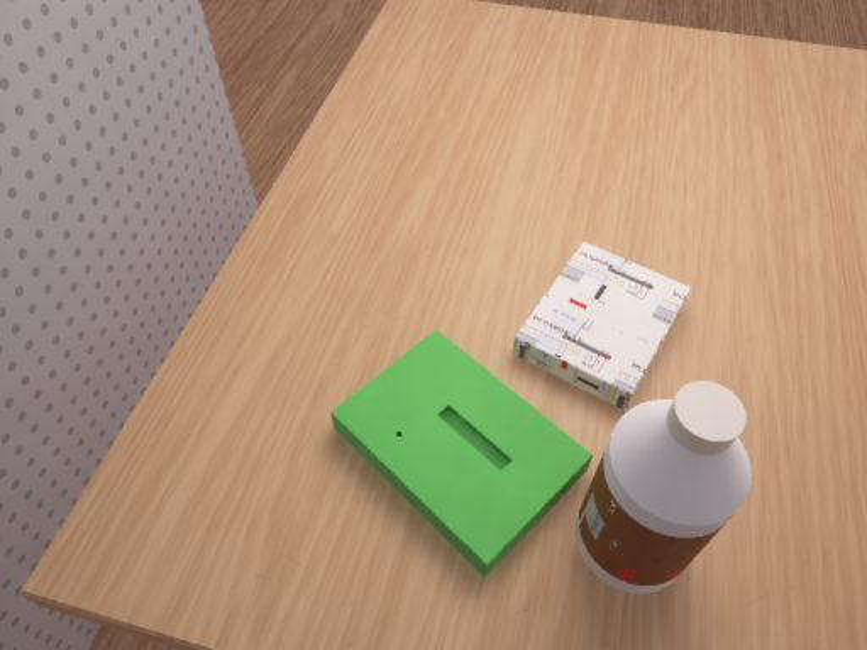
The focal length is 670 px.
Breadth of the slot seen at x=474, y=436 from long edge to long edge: 1.1 cm
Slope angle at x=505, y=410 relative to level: 0 deg
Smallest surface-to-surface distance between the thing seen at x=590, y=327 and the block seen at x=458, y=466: 3.5 cm
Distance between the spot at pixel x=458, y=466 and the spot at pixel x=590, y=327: 14.5 cm
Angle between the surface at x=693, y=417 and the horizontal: 0 deg
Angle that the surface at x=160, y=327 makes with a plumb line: 0 deg
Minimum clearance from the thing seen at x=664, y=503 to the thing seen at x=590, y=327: 5.5 cm
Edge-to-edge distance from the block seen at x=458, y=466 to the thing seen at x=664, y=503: 1.2 cm
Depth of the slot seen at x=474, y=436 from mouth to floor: 0.7 cm
